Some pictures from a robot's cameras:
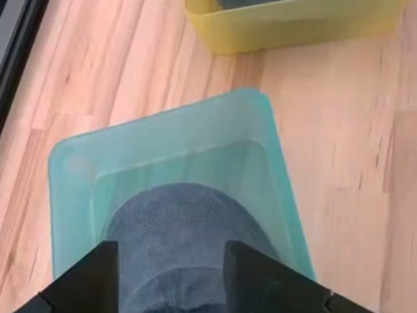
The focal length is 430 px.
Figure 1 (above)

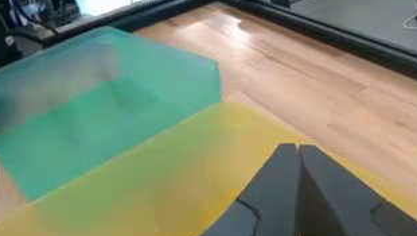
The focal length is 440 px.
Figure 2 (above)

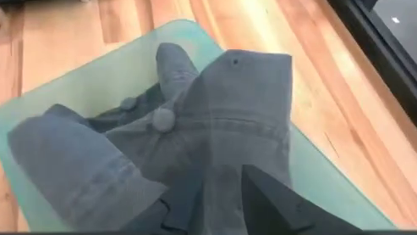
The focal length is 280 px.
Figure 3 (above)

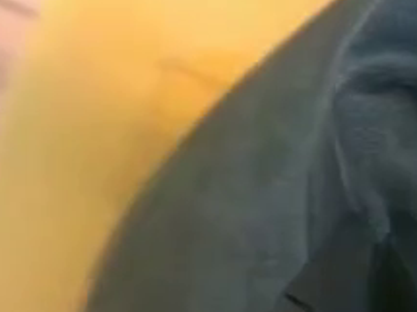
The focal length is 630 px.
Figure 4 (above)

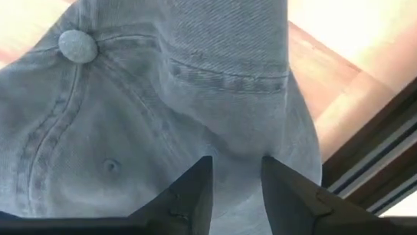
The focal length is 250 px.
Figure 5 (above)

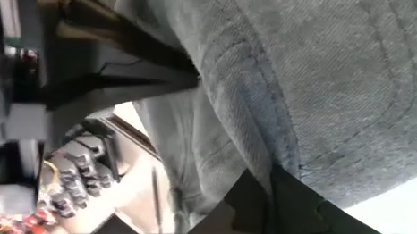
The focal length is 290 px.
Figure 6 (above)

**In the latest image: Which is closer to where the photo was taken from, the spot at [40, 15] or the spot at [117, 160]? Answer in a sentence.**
The spot at [40, 15] is nearer the lens.

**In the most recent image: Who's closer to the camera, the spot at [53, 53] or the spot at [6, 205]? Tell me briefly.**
Closer: the spot at [53, 53]

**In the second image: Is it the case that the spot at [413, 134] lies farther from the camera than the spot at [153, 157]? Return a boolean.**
false

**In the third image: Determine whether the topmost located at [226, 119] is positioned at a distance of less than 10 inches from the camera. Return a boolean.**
true

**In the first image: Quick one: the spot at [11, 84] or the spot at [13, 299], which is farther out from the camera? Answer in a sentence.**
The spot at [11, 84] is more distant.

